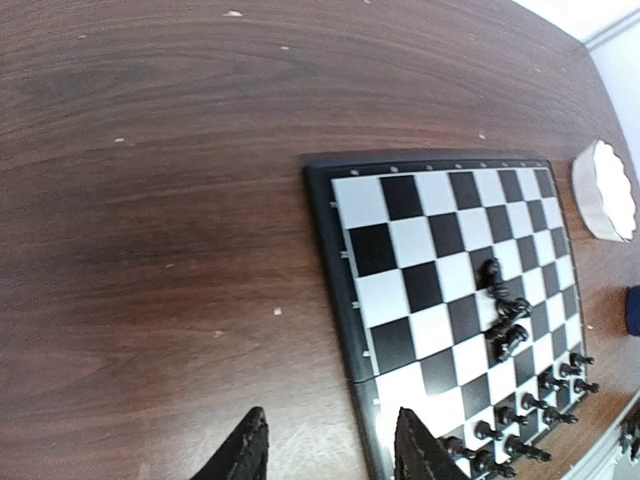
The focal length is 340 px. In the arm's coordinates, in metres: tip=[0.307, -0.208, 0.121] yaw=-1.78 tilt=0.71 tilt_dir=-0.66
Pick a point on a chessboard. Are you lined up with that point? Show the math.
Chessboard: at (412, 225)
Going straight down, the gripper lands at: (269, 370)
Gap right in the image ≈ 0.092 m
Gap up in the image ≈ 0.096 m
Image right, in the arm's axes = (cos(yaw), sin(yaw)) = (cos(-1.78), sin(-1.78)) = (-0.208, -0.978)
Image up, in the arm's axes = (-sin(yaw), cos(yaw)) = (0.978, -0.208)
Move = gap right * image right + gap up * image up = 0.092 * (-0.208, -0.978) + 0.096 * (0.978, -0.208) = (0.075, -0.110) m
Goal = tip + move = (0.307, -0.208) + (0.075, -0.110) = (0.382, -0.318) m
Length of the move = sqrt(0.075^2 + (-0.110)^2) = 0.133 m
Lined up (within 0.02 m)? 0.133 >= 0.02, so no
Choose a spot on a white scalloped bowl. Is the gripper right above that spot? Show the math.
White scalloped bowl: at (605, 202)
Going straight down, the gripper lands at: (269, 370)
Gap right in the image ≈ 0.372 m
Gap up in the image ≈ 0.151 m
Image right, in the arm's axes = (cos(yaw), sin(yaw)) = (cos(-1.78), sin(-1.78)) = (-0.208, -0.978)
Image up, in the arm's axes = (-sin(yaw), cos(yaw)) = (0.978, -0.208)
Move = gap right * image right + gap up * image up = 0.372 * (-0.208, -0.978) + 0.151 * (0.978, -0.208) = (0.070, -0.395) m
Goal = tip + move = (0.307, -0.208) + (0.070, -0.395) = (0.377, -0.603) m
Length of the move = sqrt(0.070^2 + (-0.395)^2) = 0.401 m
Lined up (within 0.02 m)? 0.401 >= 0.02, so no
